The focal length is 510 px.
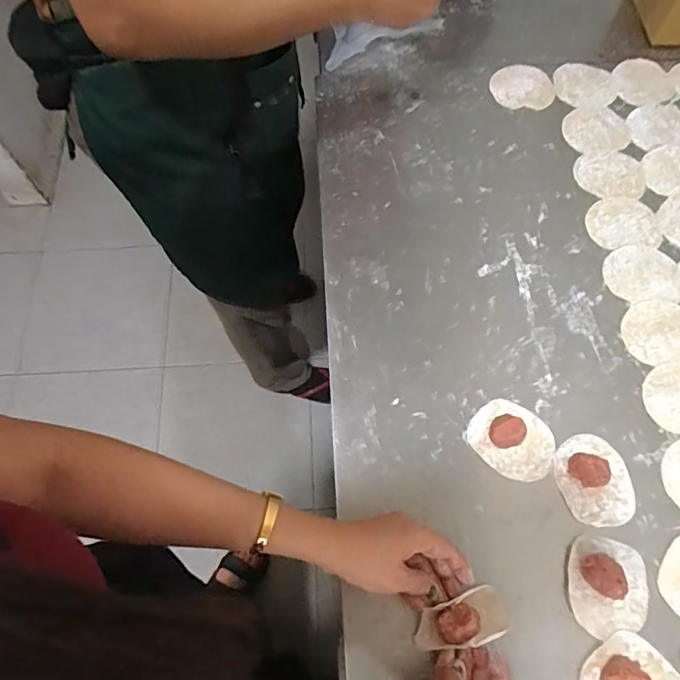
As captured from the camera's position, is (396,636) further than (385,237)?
No

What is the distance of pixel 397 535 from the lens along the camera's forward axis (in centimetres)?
42.1

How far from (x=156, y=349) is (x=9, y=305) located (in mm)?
562

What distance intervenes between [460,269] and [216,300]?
18.73 inches

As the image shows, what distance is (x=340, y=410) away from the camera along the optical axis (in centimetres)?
53.2

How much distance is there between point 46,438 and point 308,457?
1.00m

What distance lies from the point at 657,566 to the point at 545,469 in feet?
0.41

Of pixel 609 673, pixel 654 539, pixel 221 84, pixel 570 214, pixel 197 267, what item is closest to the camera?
pixel 609 673

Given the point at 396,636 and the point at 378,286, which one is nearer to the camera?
the point at 396,636

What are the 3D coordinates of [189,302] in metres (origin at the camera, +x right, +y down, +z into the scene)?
(-0.419, -0.105, 1.431)

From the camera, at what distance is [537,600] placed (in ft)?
1.52

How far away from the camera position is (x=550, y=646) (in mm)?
450

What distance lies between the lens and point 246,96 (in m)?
0.59

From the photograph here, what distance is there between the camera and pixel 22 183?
1.55 metres

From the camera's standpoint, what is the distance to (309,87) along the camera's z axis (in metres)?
0.77

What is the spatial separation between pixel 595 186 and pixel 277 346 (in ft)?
2.13

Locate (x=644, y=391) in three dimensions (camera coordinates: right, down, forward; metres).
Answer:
(0.318, 0.054, 0.536)

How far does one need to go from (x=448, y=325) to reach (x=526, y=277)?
11.2 cm

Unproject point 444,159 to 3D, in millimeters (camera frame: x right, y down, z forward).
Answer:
(134, -231, 655)

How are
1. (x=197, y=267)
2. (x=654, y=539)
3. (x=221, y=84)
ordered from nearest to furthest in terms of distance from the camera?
1. (x=654, y=539)
2. (x=221, y=84)
3. (x=197, y=267)

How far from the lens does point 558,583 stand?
0.47m

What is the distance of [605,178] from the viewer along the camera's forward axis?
25.46 inches
